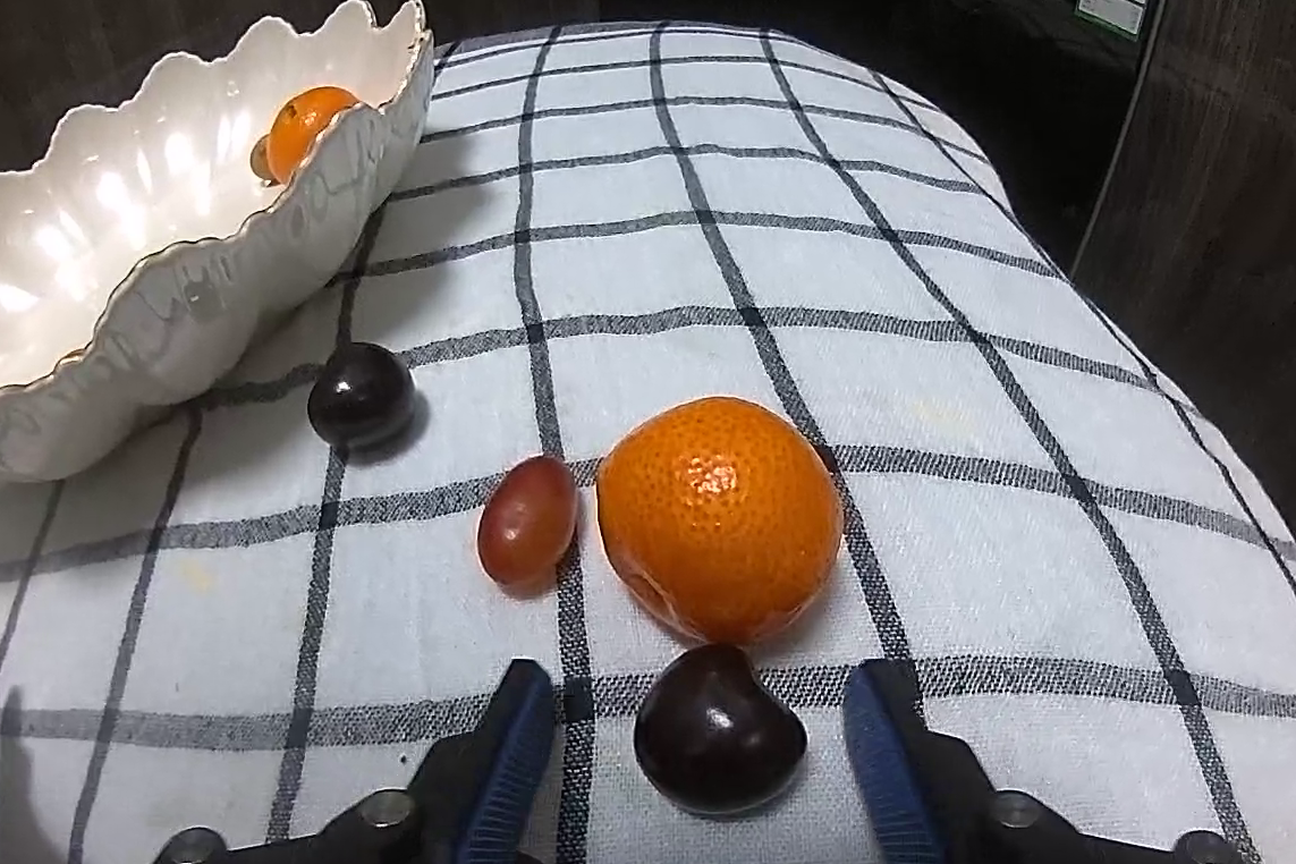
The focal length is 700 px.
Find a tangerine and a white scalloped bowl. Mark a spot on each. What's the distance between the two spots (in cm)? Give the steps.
Tangerine: at (722, 516), depth ≈ 10.8 cm
White scalloped bowl: at (143, 235), depth ≈ 24.3 cm
Offset in the image plane ≈ 30.0 cm
Depth offset = 24.3 − 10.8 = 13.5 cm
Total distance = √(offset in the image plane² + depth offset²) = √(30.0² + 13.5²) = 32.9 cm
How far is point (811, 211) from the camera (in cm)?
22.0
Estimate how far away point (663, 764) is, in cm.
10.4
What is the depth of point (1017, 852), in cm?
6.7
